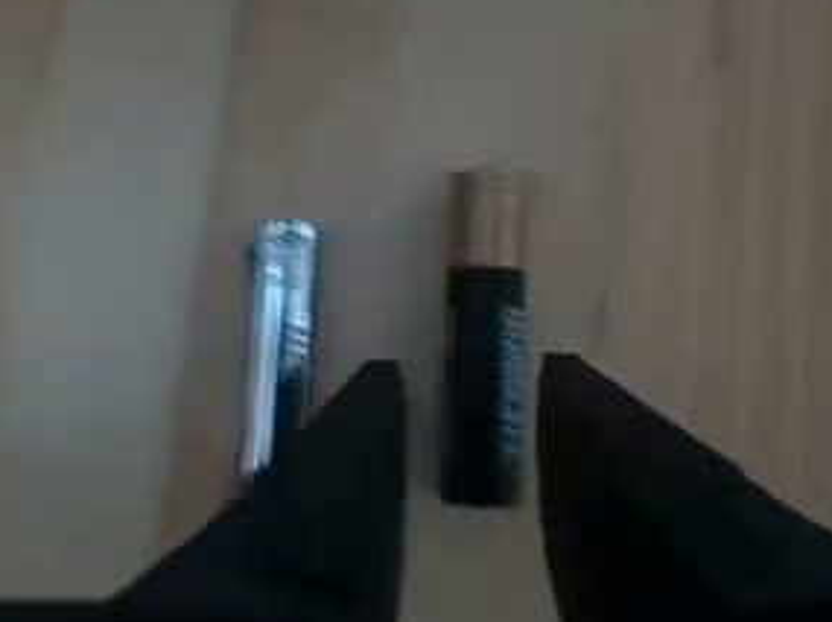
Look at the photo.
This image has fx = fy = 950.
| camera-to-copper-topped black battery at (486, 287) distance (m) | 0.12 |
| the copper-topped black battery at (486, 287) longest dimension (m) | 0.04 |
